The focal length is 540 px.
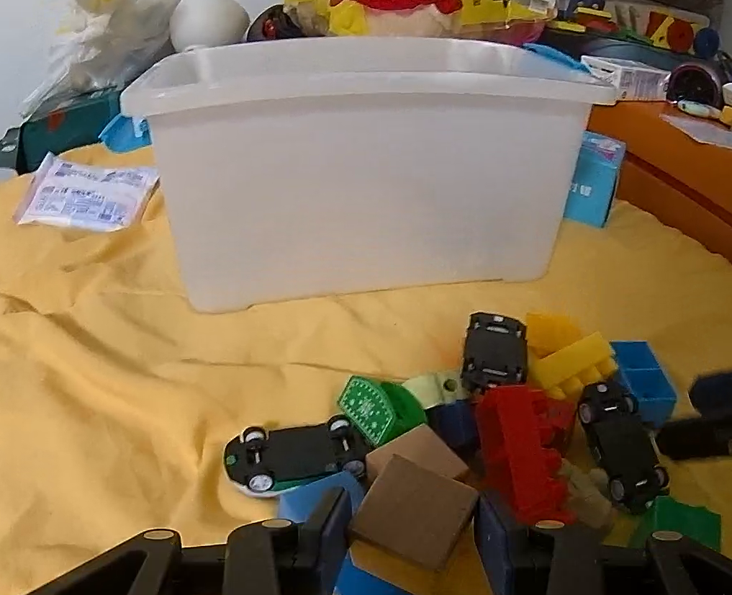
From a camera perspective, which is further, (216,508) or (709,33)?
(709,33)

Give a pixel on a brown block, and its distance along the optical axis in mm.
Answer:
(416,512), 134 mm

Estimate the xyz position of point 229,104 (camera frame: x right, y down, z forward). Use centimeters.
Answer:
(-6.6, -9.4, 24.2)

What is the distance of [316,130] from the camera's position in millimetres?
261

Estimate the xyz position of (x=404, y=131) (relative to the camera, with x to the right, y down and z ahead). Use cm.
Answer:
(1.9, -8.7, 27.0)

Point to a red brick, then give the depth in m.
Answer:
(521,444), 0.182 m

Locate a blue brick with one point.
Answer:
(645, 372)

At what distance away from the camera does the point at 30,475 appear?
206mm

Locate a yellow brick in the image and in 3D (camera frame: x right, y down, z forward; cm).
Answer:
(570, 358), at (9.9, 2.8, 24.7)

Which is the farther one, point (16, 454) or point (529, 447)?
point (16, 454)

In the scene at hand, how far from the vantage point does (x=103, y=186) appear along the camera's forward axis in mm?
420

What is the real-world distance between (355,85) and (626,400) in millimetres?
194

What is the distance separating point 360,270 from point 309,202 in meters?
0.055

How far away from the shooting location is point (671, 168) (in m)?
0.426

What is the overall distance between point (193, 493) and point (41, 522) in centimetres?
7.4

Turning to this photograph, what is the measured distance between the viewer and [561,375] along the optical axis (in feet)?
0.790

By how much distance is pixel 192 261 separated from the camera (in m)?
0.296

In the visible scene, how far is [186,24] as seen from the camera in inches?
21.64

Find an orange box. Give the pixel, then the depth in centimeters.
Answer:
(722,191), 37.6 centimeters

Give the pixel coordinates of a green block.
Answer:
(679, 524)

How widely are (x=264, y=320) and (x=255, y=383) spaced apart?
6.5 cm

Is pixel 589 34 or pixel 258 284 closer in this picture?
pixel 258 284

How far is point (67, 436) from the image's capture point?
0.221 m
